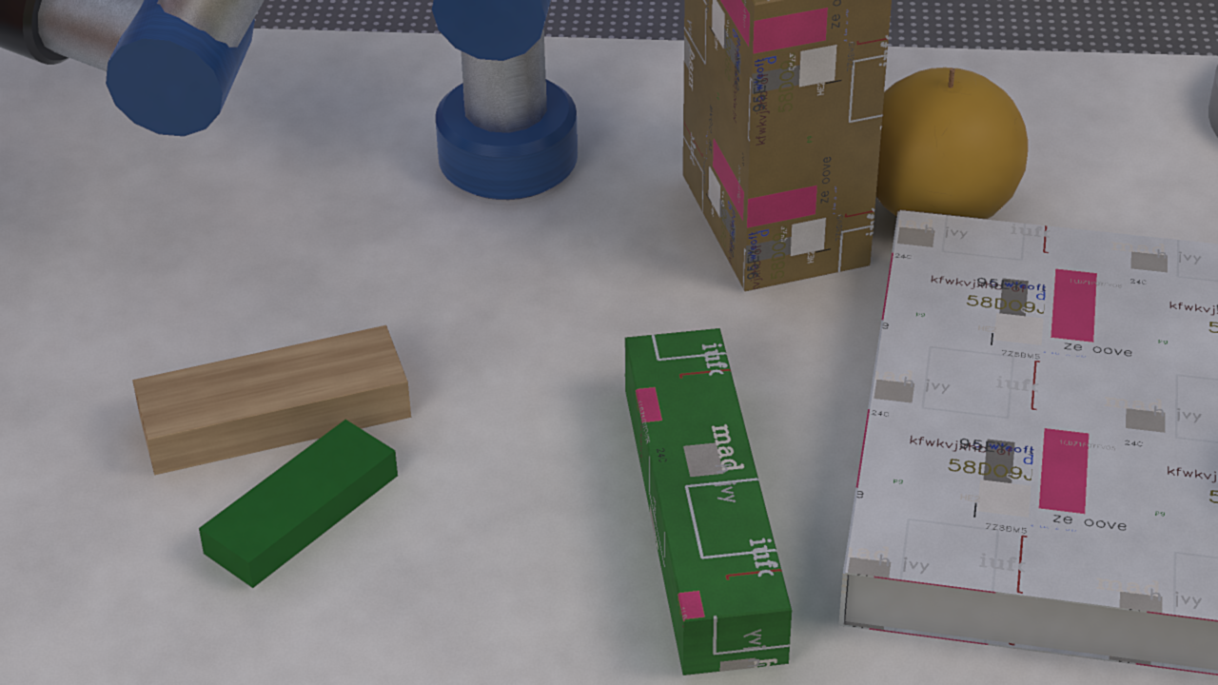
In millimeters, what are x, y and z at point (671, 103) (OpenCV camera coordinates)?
(34, -131, 1282)

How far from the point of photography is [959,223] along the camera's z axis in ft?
3.765

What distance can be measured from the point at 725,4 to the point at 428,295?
209 millimetres

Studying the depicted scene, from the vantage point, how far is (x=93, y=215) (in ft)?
3.984

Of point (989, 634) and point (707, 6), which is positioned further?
point (707, 6)

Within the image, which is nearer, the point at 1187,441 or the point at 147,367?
the point at 1187,441

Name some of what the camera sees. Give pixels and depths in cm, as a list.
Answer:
- box [706,504]: 100.4 cm

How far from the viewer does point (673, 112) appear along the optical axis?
1275 millimetres

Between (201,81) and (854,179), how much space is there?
0.315 metres

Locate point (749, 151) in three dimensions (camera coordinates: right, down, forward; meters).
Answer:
(0.066, -0.090, 1.104)

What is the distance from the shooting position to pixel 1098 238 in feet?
3.732

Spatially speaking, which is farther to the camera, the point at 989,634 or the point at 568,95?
the point at 568,95

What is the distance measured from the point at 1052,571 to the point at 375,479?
0.994 feet

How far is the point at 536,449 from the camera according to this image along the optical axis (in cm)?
108.1

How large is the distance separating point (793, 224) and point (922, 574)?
0.231 metres

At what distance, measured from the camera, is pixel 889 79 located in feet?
4.251

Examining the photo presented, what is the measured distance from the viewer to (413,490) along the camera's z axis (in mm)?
1062

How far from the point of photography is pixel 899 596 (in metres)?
0.982
